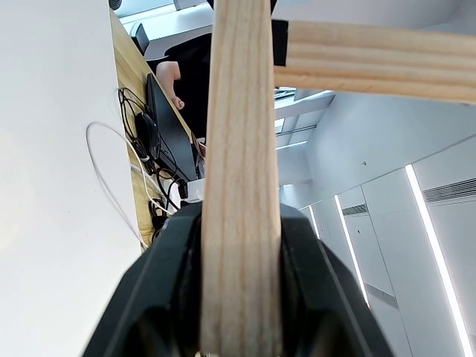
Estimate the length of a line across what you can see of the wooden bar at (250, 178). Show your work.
Real size ~ 2.3 cm
Edge pixels: (207, 178), (276, 178)
Size in pixels = 276 - 207 = 69 px
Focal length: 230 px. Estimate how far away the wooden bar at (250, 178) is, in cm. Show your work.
Depth = focal length * real size / size in pixels = 230 * 2.3 / 69 = 7.7 cm
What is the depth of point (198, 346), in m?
0.07
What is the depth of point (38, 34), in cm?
26.9
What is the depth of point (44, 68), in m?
0.27
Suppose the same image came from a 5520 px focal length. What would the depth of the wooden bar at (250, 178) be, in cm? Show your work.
Depth = focal length * real size / size in pixels = 5520 * 2.3 / 69 = 184.0 cm
